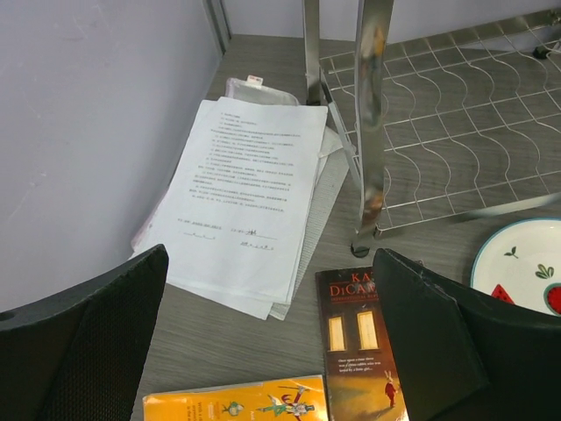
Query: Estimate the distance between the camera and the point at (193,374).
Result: About 398 mm.
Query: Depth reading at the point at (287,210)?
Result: About 474 mm.
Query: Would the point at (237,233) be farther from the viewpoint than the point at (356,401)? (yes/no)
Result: Yes.
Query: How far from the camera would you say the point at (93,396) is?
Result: About 88 mm.
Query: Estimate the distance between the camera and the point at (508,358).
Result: About 66 mm.
